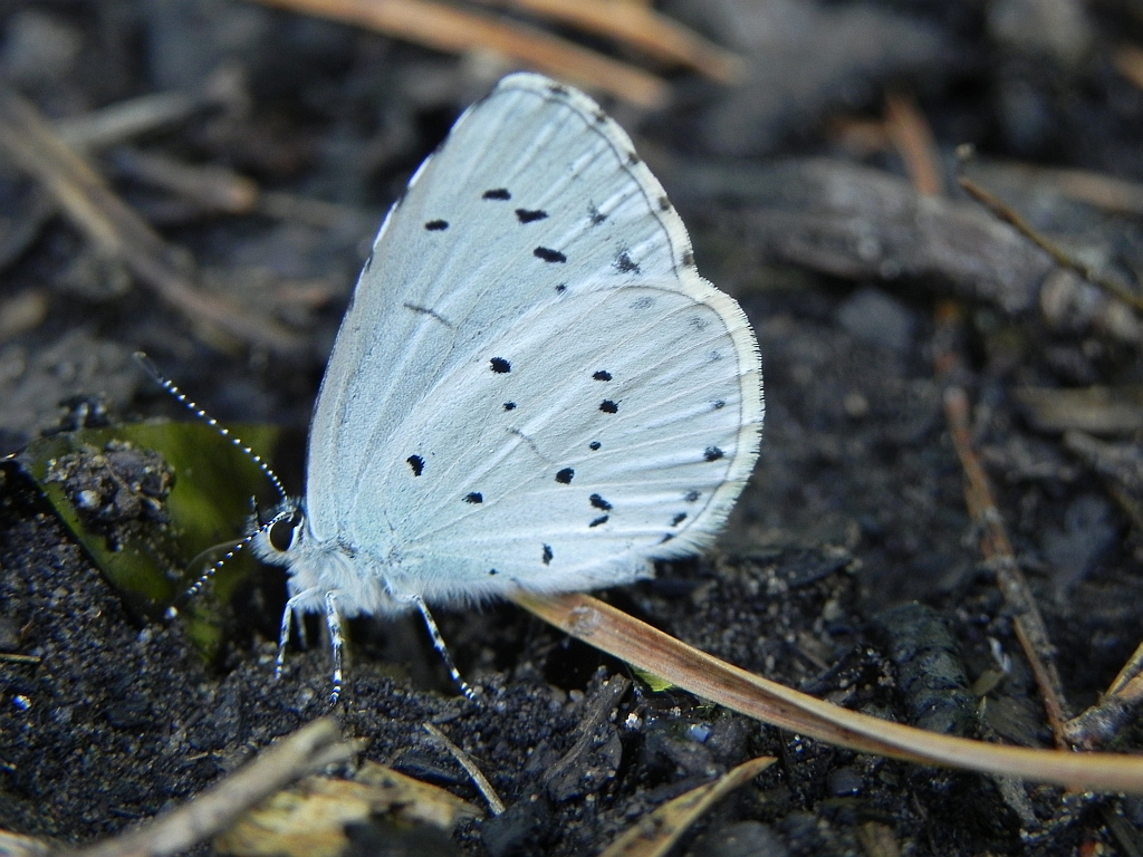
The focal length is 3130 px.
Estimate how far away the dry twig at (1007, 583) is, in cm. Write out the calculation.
Edges: (945, 387), (1066, 742)
Actual size ≈ 1.2 cm
Size in pixels = sqrt((1066 - 945)^2 + (742 - 387)^2) = 375 px
Depth = focal length * actual size / size in pixels = 3130 * 1.2 / 375 = 10.0 cm
